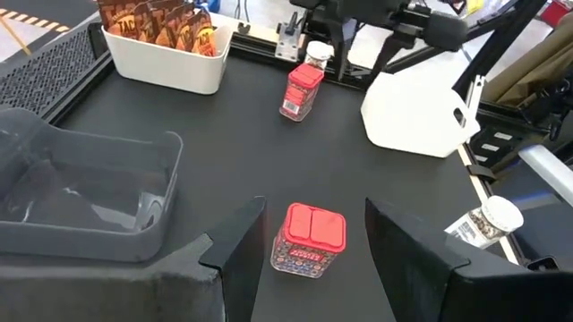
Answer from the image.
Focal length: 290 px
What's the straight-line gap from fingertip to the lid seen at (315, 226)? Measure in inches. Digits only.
8.1

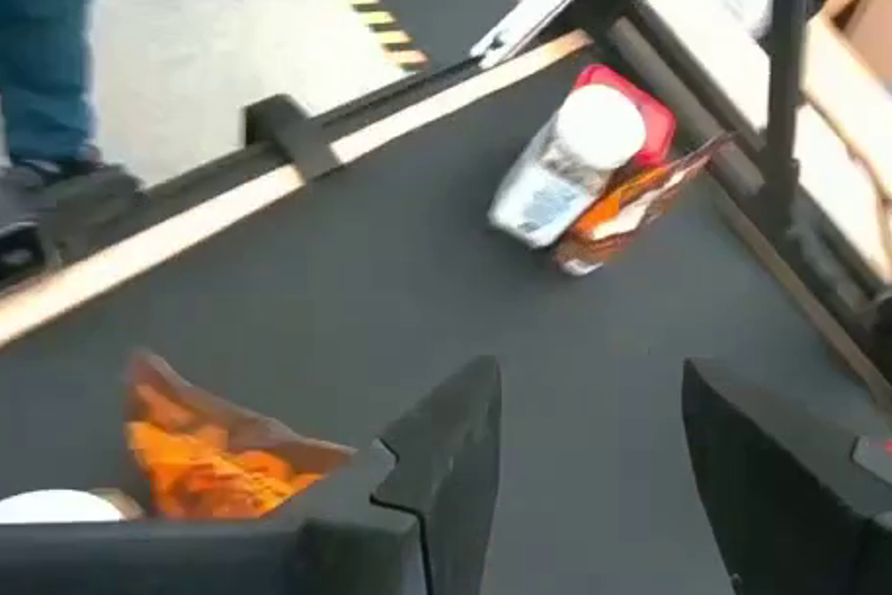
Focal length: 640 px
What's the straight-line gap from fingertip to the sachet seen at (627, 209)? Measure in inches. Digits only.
10.4

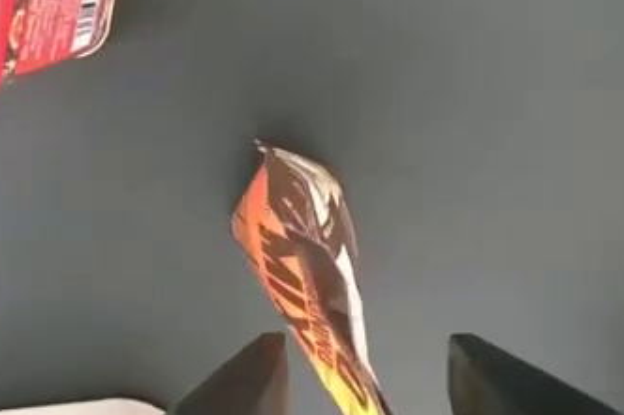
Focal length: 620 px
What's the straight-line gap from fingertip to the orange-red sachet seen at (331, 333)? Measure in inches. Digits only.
0.6

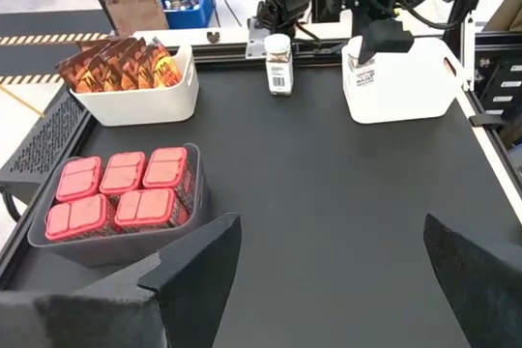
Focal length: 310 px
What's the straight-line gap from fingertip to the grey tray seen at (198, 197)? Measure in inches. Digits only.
12.7

